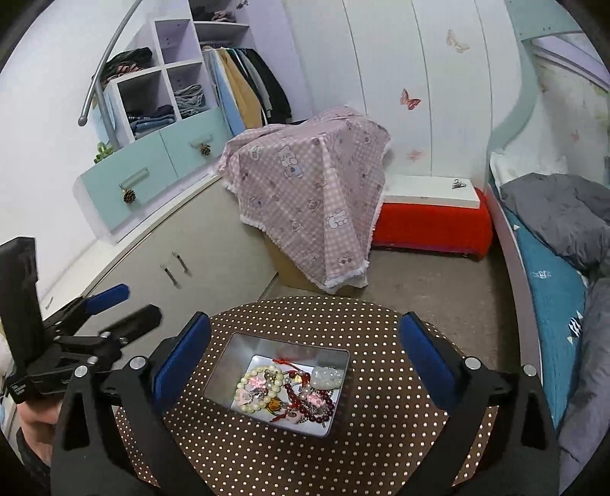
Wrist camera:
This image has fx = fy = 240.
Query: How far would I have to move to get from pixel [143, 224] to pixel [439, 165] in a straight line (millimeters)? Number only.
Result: 1559
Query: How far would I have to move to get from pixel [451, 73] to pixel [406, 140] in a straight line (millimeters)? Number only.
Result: 536
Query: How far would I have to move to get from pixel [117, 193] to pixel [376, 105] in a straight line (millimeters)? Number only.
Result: 1367
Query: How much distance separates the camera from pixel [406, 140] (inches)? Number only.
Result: 47.9
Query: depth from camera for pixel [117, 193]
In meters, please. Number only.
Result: 0.616
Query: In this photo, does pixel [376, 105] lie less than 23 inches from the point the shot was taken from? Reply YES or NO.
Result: NO
